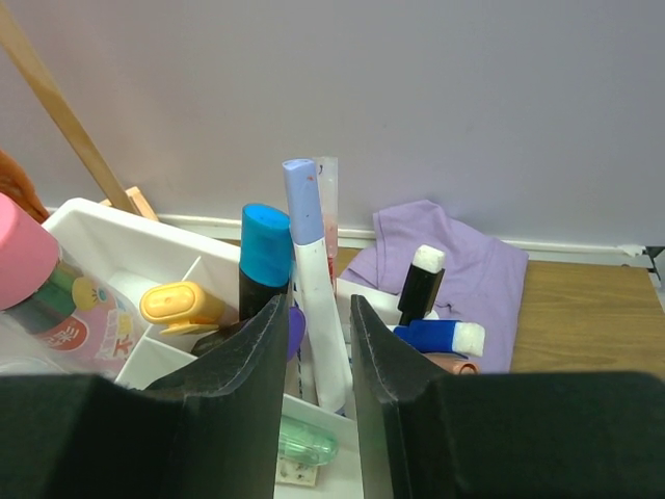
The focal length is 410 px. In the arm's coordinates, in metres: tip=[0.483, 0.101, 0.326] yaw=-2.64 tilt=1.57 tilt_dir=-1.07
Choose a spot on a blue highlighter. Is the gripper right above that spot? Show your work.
Blue highlighter: pixel (266, 244)
Going straight down, the gripper lands at: (324, 347)
Gap right in the image: about -0.024 m
Gap up in the image: about 0.037 m
Image right, in the arm's axes = (cos(yaw), sin(yaw)) = (cos(-2.64), sin(-2.64)) = (-0.877, -0.481)
Image up, in the arm's axes = (-sin(yaw), cos(yaw)) = (0.481, -0.877)
Move = gap right * image right + gap up * image up = -0.024 * (-0.877, -0.481) + 0.037 * (0.481, -0.877) = (0.039, -0.021) m
Goal = tip + move = (0.483, 0.101) + (0.039, -0.021) = (0.522, 0.080) m
Distance to move = sqrt(0.039^2 + (-0.021)^2) = 0.044 m
Lined up (within 0.02 m)? 0.044 >= 0.02, so no
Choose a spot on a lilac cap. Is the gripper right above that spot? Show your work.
Lilac cap: pixel (306, 215)
Going straight down, the gripper lands at: (324, 347)
Gap right in the image: about -0.003 m
Gap up in the image: about 0.027 m
Image right, in the arm's axes = (cos(yaw), sin(yaw)) = (cos(-2.64), sin(-2.64)) = (-0.877, -0.481)
Image up, in the arm's axes = (-sin(yaw), cos(yaw)) = (0.481, -0.877)
Move = gap right * image right + gap up * image up = -0.003 * (-0.877, -0.481) + 0.027 * (0.481, -0.877) = (0.016, -0.022) m
Goal = tip + move = (0.483, 0.101) + (0.016, -0.022) = (0.499, 0.079) m
Distance to move = sqrt(0.016^2 + (-0.022)^2) = 0.027 m
Lined up (within 0.02 m)? 0.027 >= 0.02, so no
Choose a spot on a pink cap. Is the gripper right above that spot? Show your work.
Pink cap: pixel (28, 250)
Going straight down, the gripper lands at: (324, 347)
Gap right in the image: about -0.117 m
Gap up in the image: about 0.025 m
Image right, in the arm's axes = (cos(yaw), sin(yaw)) = (cos(-2.64), sin(-2.64)) = (-0.877, -0.481)
Image up, in the arm's axes = (-sin(yaw), cos(yaw)) = (0.481, -0.877)
Move = gap right * image right + gap up * image up = -0.117 * (-0.877, -0.481) + 0.025 * (0.481, -0.877) = (0.115, 0.034) m
Goal = tip + move = (0.483, 0.101) + (0.115, 0.034) = (0.598, 0.135) m
Distance to move = sqrt(0.115^2 + 0.034^2) = 0.120 m
Lined up (within 0.02 m)? 0.120 >= 0.02, so no
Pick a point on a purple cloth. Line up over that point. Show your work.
Purple cloth: pixel (485, 269)
Going straight down, the gripper lands at: (324, 347)
Gap right in the image: about 0.171 m
Gap up in the image: about 0.206 m
Image right, in the arm's axes = (cos(yaw), sin(yaw)) = (cos(-2.64), sin(-2.64)) = (-0.877, -0.481)
Image up, in the arm's axes = (-sin(yaw), cos(yaw)) = (0.481, -0.877)
Move = gap right * image right + gap up * image up = 0.171 * (-0.877, -0.481) + 0.206 * (0.481, -0.877) = (-0.051, -0.263) m
Goal = tip + move = (0.483, 0.101) + (-0.051, -0.263) = (0.432, -0.162) m
Distance to move = sqrt((-0.051)^2 + (-0.263)^2) = 0.268 m
Lined up before the move (within 0.02 m)? 0.268 >= 0.02, so no
